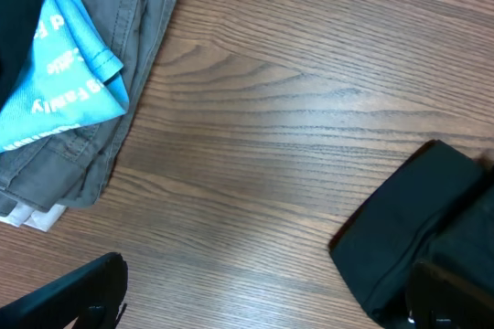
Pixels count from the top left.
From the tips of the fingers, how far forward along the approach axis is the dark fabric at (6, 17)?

114 mm

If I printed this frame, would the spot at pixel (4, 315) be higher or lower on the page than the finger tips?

lower

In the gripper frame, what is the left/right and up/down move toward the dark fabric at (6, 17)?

147 mm to the left, 74 mm up

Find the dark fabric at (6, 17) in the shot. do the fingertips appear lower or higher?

lower

